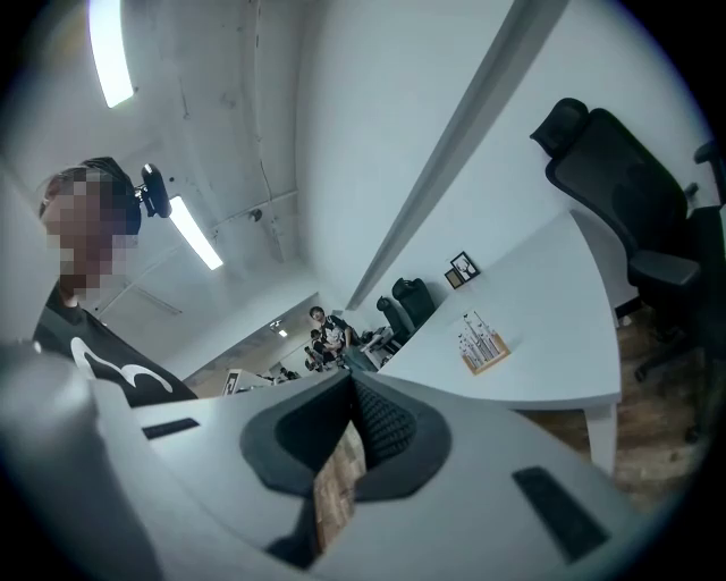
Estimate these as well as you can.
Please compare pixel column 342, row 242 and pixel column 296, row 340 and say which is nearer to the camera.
pixel column 342, row 242
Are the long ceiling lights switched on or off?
The long ceiling lights are switched on.
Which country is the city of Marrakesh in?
Marrakesh is in Morocco.
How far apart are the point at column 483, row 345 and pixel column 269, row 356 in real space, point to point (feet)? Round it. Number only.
16
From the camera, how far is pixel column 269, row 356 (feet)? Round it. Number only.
13
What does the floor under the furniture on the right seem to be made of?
Wood or wood-look planks.
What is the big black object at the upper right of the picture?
It is an office chair with a headrest and armrests.
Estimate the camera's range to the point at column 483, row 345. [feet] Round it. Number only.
1
